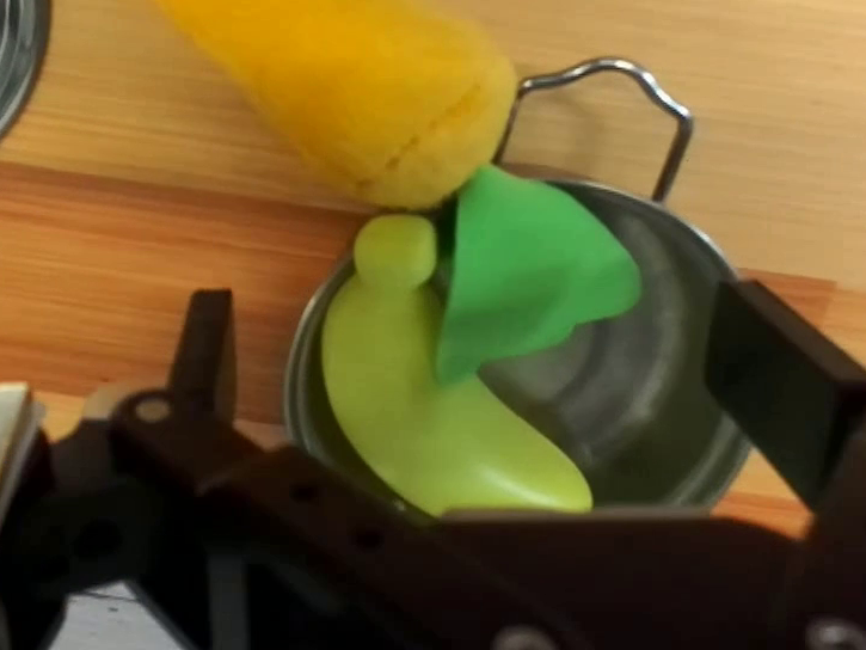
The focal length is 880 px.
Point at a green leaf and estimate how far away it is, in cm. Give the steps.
Pixel: (530, 267)
Edges: (480, 168), (546, 347)
Size in pixels = √((546 - 480)² + (347 - 168)²) = 191 px
Actual size ≈ 4.1 cm
Depth = focal length · actual size / size in pixels = 880 · 4.1 / 191 = 18.9 cm
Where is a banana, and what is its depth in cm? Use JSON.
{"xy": [417, 411], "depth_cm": 18.4}
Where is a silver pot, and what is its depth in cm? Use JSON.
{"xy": [639, 386], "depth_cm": 20.6}
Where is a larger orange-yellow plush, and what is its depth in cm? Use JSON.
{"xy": [292, 16], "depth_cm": 16.7}
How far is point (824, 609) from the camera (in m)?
0.071
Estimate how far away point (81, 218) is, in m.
0.215
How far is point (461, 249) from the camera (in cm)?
17.5
